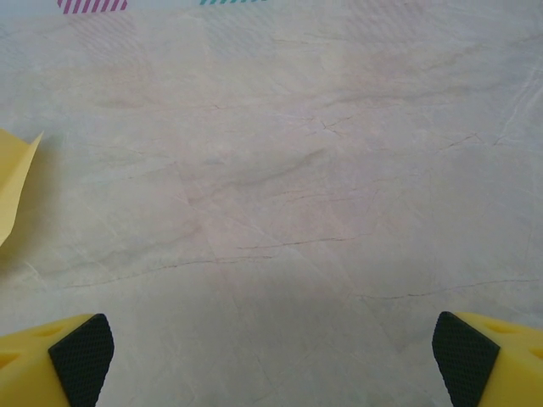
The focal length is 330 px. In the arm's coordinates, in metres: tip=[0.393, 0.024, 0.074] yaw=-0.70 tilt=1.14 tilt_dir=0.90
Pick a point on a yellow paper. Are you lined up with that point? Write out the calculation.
Yellow paper: at (15, 153)
Going straight down, the gripper lands at: (283, 379)
Offset right in the image: about -0.182 m
Offset up in the image: about 0.143 m
Image right, in the arm's axes = (cos(yaw), sin(yaw)) = (cos(-0.70), sin(-0.70)) = (0.765, -0.644)
Image up, in the arm's axes = (-sin(yaw), cos(yaw)) = (0.644, 0.765)
Move = offset right * image right + offset up * image up = -0.182 * (0.765, -0.644) + 0.143 * (0.644, 0.765) = (-0.047, 0.227) m
New position = tip + move = (0.393, 0.024) + (-0.047, 0.227) = (0.346, 0.251) m
Length of the move = sqrt((-0.047)^2 + 0.227^2) = 0.232 m
Lined up (within 0.02 m)? 0.232 >= 0.02, so no
